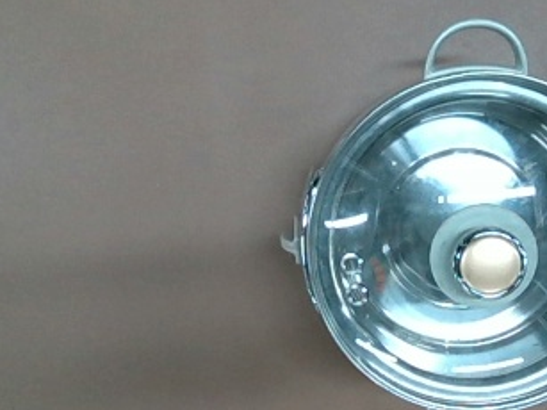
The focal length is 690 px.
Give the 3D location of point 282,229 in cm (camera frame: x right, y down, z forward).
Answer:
(0.9, 2.2, 61.9)

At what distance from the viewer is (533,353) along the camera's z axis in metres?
0.489

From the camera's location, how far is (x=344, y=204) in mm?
504

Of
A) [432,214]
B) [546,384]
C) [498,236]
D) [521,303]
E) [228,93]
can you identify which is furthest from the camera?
[228,93]

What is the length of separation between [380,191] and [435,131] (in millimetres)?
65

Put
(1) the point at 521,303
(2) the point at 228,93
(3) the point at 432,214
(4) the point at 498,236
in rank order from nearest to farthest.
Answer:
(4) the point at 498,236 → (1) the point at 521,303 → (3) the point at 432,214 → (2) the point at 228,93

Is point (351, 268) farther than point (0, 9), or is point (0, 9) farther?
point (0, 9)

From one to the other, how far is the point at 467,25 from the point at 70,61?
13.38 inches

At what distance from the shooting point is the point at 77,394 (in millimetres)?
663

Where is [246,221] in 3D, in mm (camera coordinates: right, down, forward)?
(-22, 16, 623)

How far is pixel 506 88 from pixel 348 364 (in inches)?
11.62

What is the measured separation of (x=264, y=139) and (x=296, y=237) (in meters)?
0.123

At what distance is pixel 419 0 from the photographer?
0.582 m

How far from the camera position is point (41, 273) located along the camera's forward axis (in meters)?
0.656

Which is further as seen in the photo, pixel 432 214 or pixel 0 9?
pixel 0 9

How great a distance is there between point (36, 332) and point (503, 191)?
1.448 ft

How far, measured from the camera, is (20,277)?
2.162 feet

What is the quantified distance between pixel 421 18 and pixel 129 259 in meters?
0.333

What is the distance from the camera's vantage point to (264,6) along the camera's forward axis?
602 millimetres

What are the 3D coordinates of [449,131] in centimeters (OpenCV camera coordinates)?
(14.1, -5.9, 54.3)

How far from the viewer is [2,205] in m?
0.654

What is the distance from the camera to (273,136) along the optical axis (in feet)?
2.008

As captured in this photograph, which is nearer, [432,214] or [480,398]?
[480,398]
